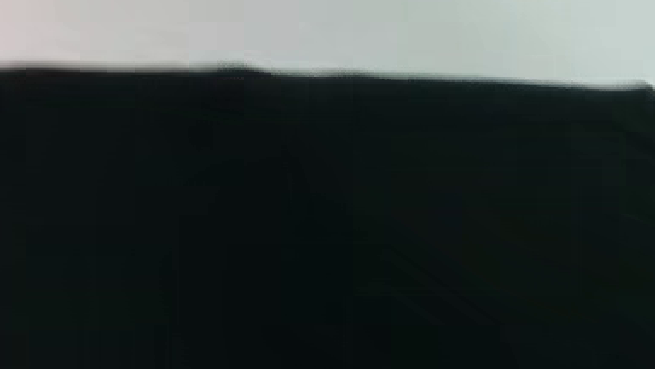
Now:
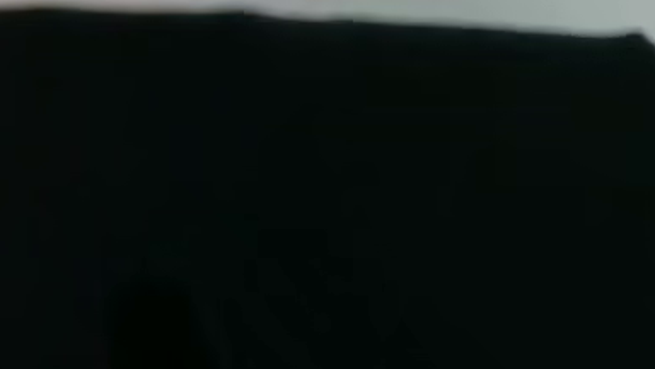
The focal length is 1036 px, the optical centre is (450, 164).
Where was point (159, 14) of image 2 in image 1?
[147, 74]
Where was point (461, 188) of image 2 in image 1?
[466, 271]
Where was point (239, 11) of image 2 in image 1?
[233, 68]
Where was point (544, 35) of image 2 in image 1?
[550, 87]
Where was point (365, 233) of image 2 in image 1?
[366, 329]
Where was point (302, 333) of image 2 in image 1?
out of view
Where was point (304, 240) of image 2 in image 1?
[300, 340]
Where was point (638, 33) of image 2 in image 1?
[645, 83]
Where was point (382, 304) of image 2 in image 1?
out of view
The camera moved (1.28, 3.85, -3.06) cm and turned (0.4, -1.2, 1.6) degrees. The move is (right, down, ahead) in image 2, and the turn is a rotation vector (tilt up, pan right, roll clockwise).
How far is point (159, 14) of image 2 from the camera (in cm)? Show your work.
Same point in image 1: (147, 74)
Lens distortion: small
With the camera's turn undone = (147, 74) rotated by (-0.4, 1.2, -1.6) degrees = (168, 90)
Shift in y = 90 - 14 = 76 px
Pixels from centre = 90 - 164 = -74 px
Depth = (focal length * move down - pixels from centre * move ahead) / shift = (1036 * 3.85 - (-74) * (-3.06)) / 76 = (3988.6 - 226.44) / 76 = 3762.16 / 76 = 49.5 cm
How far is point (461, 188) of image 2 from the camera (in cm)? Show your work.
Same point in image 1: (466, 271)
Lens distortion: small
With the camera's turn undone = (466, 271) rotated by (-0.4, 1.2, -1.6) degrees = (491, 278)
Shift in y = 278 - 188 = 90 px
Pixels from centre = 278 - 164 = 114 px
Depth = (focal length * move down - pixels from centre * move ahead) / shift = (1036 * 3.85 - 114 * (-3.06)) / 90 = (3988.6 - (-348.84)) / 90 = 4337.44 / 90 = 48.2 cm
